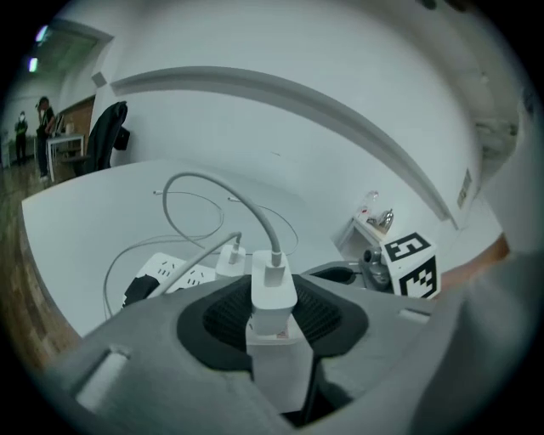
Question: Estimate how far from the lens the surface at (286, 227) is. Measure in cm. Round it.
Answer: 44 centimetres

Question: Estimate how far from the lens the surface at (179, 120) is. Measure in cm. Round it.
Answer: 85 centimetres

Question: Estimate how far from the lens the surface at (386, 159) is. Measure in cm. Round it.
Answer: 87 centimetres

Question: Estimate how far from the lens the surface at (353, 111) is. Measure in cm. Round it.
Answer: 66 centimetres

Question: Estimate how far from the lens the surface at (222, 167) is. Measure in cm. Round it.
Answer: 102 centimetres

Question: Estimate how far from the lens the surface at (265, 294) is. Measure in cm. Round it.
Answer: 8 centimetres

